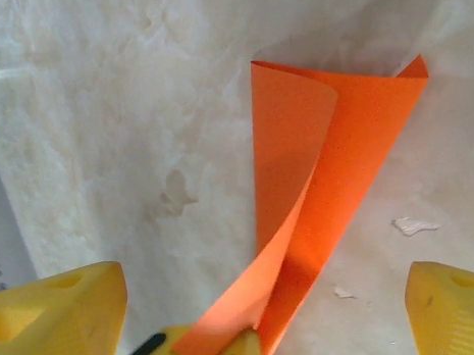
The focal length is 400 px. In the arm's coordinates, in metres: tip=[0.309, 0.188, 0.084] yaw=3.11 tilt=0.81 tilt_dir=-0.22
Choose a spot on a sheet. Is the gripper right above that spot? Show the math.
Sheet: pixel (346, 147)
Where the gripper would land: (414, 184)
Error right in the image ≈ -0.024 m
Error up in the image ≈ 0.009 m
Image right, in the arm's axes = (cos(yaw), sin(yaw)) = (cos(3.11), sin(3.11)) = (-1.000, 0.032)
Image up, in the arm's axes = (-sin(yaw), cos(yaw)) = (-0.032, -1.000)
Move = error right × image right + error up × image up = -0.024 × (-1.000, 0.032) + 0.009 × (-0.032, -1.000) = (0.024, -0.010) m
Target = tip + move = (0.309, 0.188) + (0.024, -0.010) = (0.333, 0.178) m
Length of the move = √(0.024² + (-0.010)²) = 0.026 m
Lined up (within 0.02 m)? 0.026 ≥ 0.02, so no
